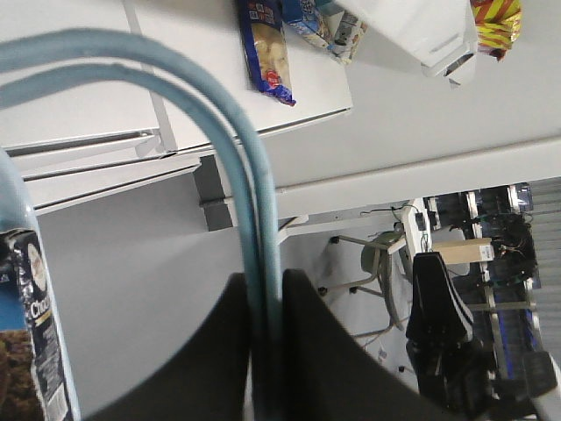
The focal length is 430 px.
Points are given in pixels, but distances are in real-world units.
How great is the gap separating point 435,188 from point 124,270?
0.96 m

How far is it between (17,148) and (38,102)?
0.137ft

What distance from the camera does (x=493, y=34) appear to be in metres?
0.56

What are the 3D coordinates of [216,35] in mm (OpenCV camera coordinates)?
(-79, -226, 625)

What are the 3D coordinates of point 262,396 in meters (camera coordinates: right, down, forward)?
(-0.002, 0.042, 0.090)

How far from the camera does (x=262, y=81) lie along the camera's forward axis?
658 millimetres

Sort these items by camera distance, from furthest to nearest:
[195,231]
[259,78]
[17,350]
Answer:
1. [195,231]
2. [259,78]
3. [17,350]

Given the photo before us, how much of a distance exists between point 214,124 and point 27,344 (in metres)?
0.14

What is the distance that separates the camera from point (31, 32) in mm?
352

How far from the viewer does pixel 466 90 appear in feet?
3.98

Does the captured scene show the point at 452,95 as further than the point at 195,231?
No

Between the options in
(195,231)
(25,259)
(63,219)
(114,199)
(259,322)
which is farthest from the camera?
(195,231)

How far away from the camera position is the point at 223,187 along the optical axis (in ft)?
5.18

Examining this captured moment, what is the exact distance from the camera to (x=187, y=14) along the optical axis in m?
0.56

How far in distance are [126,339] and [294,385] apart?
4.276ft

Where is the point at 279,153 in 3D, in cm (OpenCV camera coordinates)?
(2.9, -13.2, 147.3)

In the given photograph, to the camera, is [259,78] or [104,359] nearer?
[259,78]

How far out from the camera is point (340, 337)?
0.08 meters

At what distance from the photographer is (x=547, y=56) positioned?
113.1cm

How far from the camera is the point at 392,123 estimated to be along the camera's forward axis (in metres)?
1.31

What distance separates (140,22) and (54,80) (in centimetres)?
15.6

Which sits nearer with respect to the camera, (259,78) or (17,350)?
(17,350)

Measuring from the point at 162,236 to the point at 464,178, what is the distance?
965 mm
